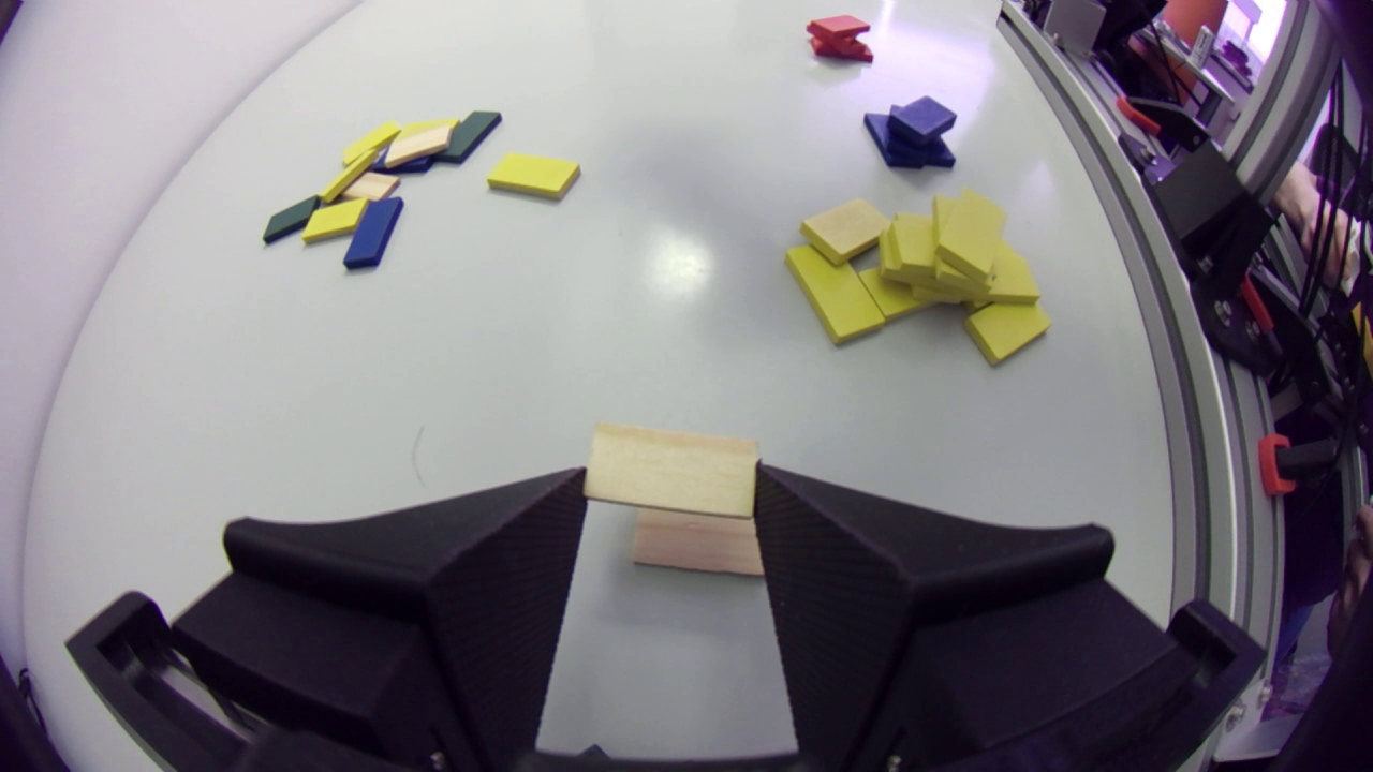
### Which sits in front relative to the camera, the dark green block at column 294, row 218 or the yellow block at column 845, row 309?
The yellow block

